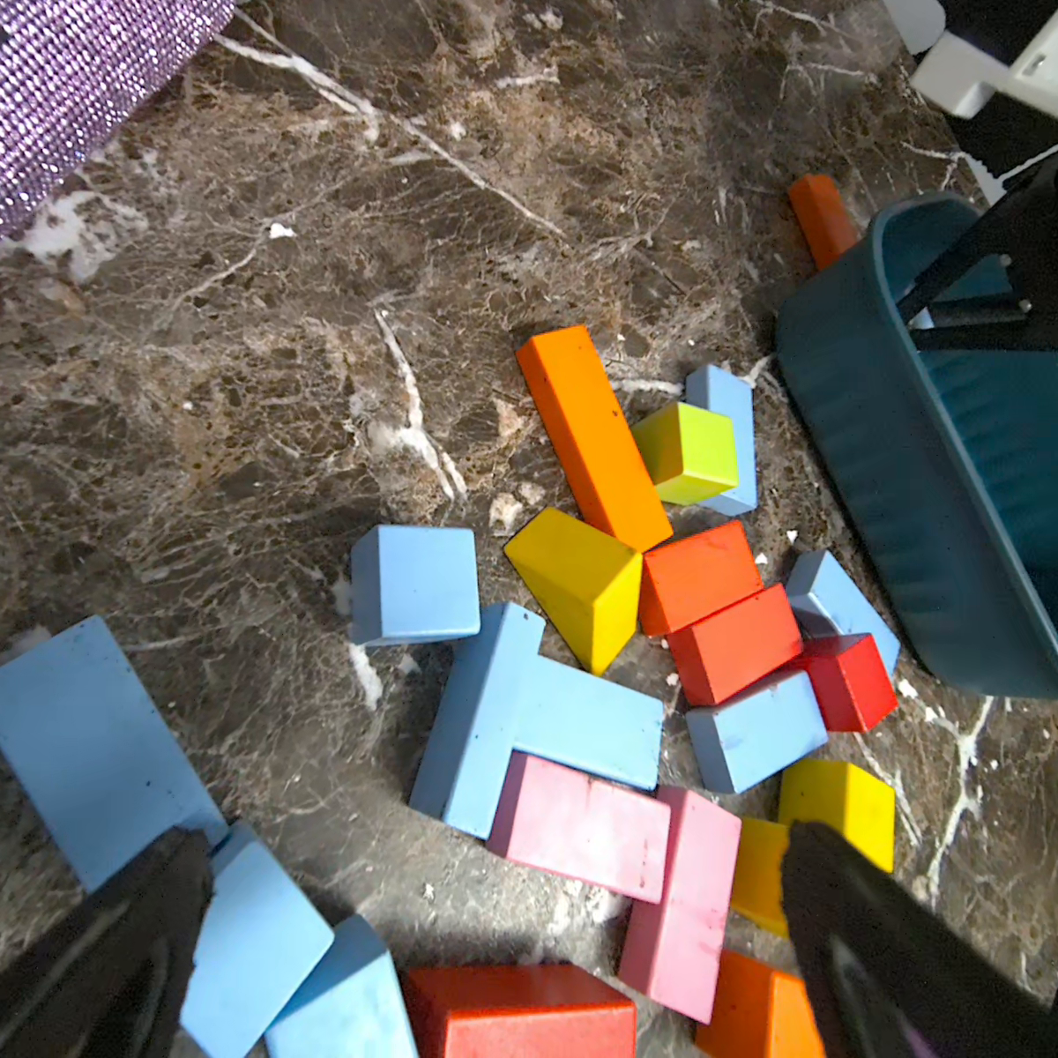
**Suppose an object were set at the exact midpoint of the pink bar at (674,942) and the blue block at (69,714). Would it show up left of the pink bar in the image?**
yes

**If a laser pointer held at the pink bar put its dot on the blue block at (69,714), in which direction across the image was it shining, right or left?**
left

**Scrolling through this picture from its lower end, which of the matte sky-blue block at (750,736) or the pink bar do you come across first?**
the pink bar

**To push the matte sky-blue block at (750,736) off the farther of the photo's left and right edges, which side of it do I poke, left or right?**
right

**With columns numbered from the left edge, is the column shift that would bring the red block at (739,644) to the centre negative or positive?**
negative

